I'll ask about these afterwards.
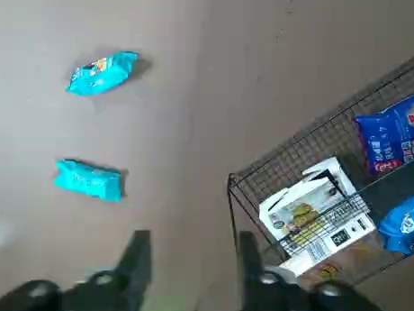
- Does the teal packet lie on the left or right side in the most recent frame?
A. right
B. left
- B. left
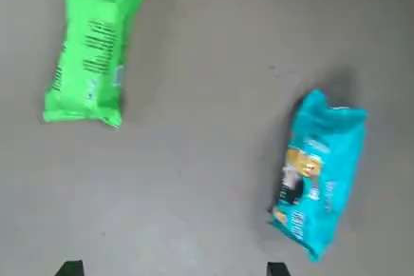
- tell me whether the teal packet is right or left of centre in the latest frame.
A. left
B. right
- B. right
